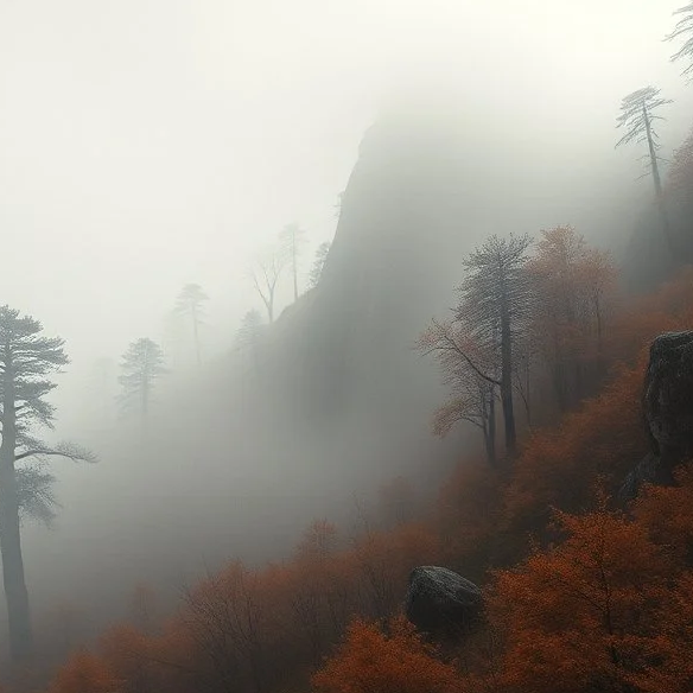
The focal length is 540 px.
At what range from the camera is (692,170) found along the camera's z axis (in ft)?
98.5

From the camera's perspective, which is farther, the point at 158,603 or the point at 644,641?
the point at 158,603

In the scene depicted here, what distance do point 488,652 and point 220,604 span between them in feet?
38.4

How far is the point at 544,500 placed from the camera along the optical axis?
2416cm

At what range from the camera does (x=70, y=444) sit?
103 feet

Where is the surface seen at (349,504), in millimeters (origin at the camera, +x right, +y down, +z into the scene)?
(-343, 9769, 37693)

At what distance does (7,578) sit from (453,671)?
74.5 ft

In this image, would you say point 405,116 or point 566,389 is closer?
point 566,389

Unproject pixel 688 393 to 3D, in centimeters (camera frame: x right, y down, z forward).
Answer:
(1014, 110, 1892)

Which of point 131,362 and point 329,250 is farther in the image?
point 329,250

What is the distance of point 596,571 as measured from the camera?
14.6 meters

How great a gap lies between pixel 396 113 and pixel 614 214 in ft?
96.8

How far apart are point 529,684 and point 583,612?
7.17 feet

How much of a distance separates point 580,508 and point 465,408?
8.62 m

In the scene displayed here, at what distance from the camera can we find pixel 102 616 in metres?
30.9

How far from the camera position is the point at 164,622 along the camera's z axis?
28220 mm

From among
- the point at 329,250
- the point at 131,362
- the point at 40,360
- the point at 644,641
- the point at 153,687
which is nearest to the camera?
the point at 644,641

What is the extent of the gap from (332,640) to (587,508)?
37.1ft

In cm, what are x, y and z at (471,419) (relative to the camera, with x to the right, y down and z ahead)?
(601, 333, 3025)

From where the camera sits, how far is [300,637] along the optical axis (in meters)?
25.0

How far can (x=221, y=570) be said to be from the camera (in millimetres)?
30857

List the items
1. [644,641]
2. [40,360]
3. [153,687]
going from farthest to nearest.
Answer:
1. [40,360]
2. [153,687]
3. [644,641]

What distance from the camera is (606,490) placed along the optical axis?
73.3 feet
